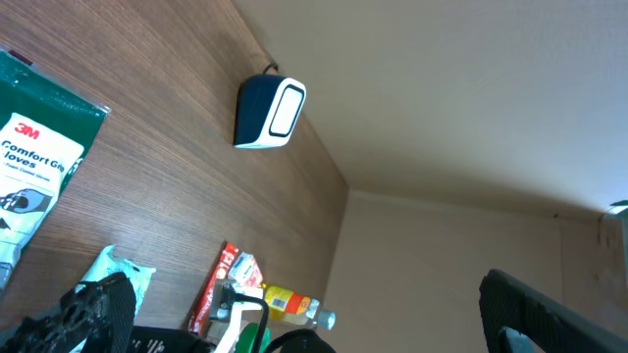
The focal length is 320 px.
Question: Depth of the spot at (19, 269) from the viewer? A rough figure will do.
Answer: I'd estimate 0.27 meters.

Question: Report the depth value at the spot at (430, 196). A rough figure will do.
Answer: Close to 1.00 meters.

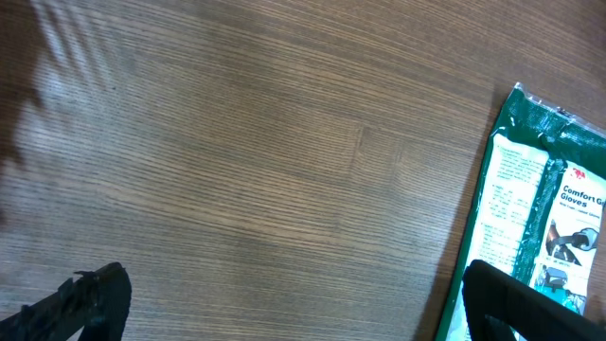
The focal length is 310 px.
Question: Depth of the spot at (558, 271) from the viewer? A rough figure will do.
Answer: I'd estimate 0.26 meters.

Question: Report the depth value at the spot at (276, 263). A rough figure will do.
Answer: Close to 0.22 meters.

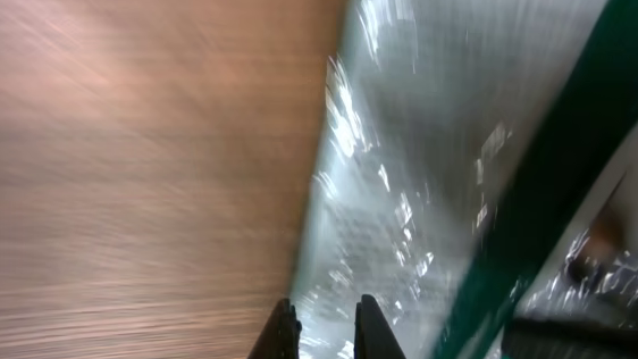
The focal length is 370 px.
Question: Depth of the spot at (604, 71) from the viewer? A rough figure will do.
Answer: I'd estimate 0.11 meters.

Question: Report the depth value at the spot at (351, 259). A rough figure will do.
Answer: Close to 0.12 meters.

